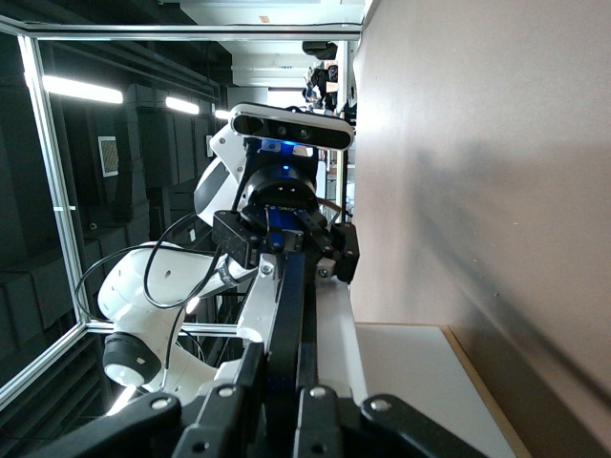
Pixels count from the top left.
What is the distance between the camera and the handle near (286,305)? approx. 18 centimeters
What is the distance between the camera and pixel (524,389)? approx. 25 centimeters
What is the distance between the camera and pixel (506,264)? approx. 28 centimeters
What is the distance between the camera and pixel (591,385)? approx. 19 centimeters
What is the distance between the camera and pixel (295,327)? approx. 17 centimeters
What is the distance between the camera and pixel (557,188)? approx. 22 centimeters
